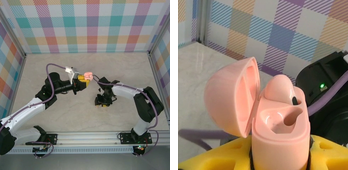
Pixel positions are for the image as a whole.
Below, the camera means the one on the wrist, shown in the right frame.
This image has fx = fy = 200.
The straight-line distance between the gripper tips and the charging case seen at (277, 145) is 0.03 meters.
